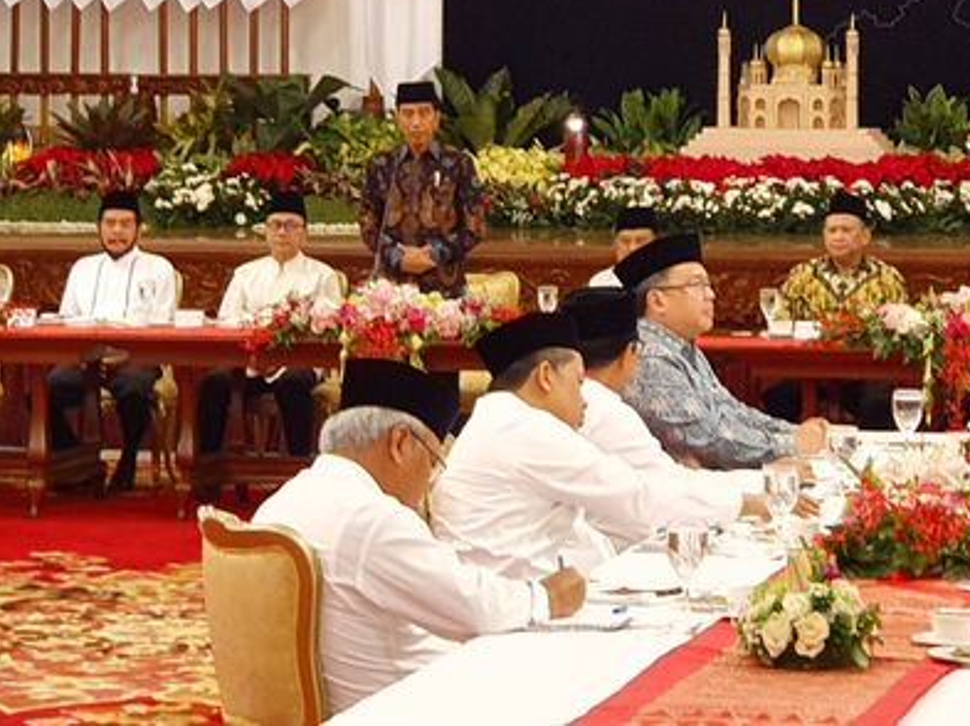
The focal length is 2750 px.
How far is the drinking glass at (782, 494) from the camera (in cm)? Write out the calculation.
Edges: (781, 463), (781, 533)
Real size: about 14.7 cm
Size in pixels = 533 - 463 = 70 px
Distance from the camera = focal length * real size / size in pixels = 2750 * 14.7 / 70 = 577.5 cm
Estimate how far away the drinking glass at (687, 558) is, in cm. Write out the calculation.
Edges: (687, 527), (687, 599)
Real size: about 13.2 cm
Size in pixels = 599 - 527 = 72 px
Distance from the camera = focal length * real size / size in pixels = 2750 * 13.2 / 72 = 504.2 cm
